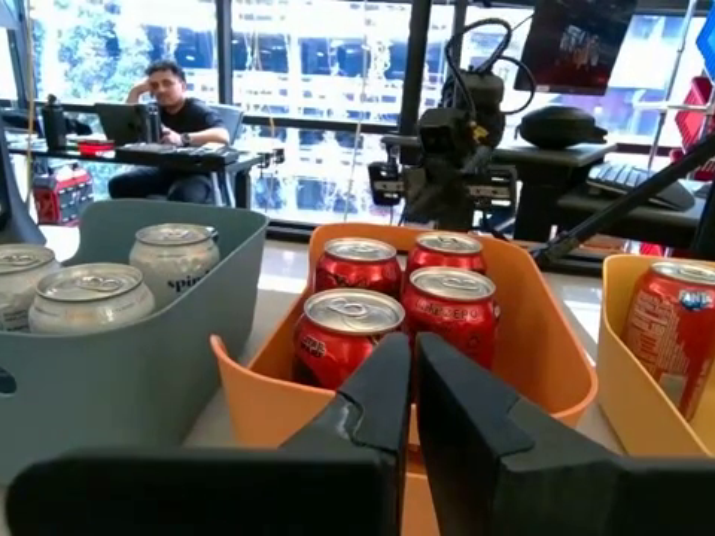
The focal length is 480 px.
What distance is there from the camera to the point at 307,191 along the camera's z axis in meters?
2.839

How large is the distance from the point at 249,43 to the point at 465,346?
8.969ft

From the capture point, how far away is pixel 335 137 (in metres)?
2.727

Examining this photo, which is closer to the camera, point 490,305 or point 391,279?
point 490,305

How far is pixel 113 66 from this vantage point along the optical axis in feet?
8.937

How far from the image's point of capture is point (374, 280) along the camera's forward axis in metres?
0.362

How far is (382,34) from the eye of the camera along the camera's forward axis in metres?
2.581

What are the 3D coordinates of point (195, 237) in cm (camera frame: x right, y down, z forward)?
(-12.4, -2.3, 37.0)

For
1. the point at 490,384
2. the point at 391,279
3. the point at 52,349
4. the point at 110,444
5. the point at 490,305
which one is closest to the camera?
the point at 490,384

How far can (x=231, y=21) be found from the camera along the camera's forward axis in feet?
8.544

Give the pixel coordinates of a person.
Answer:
[170,110]

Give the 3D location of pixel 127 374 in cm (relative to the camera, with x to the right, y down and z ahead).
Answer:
(-12.3, 5.7, 25.4)

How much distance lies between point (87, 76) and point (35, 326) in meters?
3.071

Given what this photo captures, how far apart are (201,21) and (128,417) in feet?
9.338

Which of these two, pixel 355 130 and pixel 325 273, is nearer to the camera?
pixel 325 273

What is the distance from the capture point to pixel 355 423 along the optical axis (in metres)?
0.065

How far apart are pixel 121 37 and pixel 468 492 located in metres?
3.203

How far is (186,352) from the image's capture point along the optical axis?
300 mm
